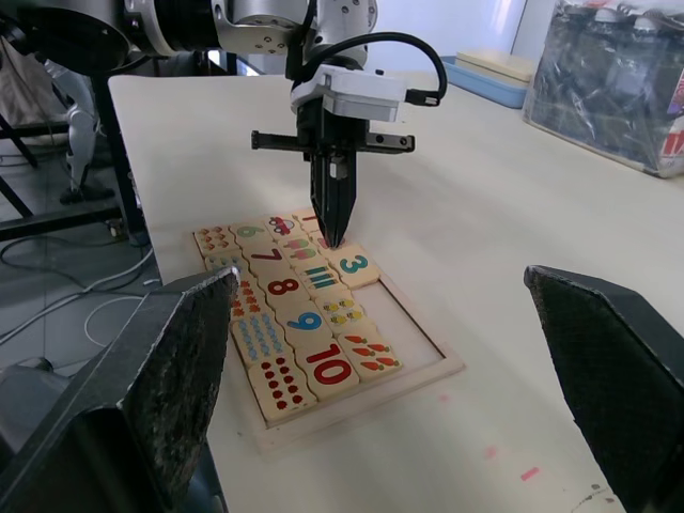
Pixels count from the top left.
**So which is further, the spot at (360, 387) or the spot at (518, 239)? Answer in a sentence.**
The spot at (518, 239) is more distant.

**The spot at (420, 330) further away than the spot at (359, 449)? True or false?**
true

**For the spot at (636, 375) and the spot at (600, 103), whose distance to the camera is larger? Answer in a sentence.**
The spot at (600, 103) is the more distant one.

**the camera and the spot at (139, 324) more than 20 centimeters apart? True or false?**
false

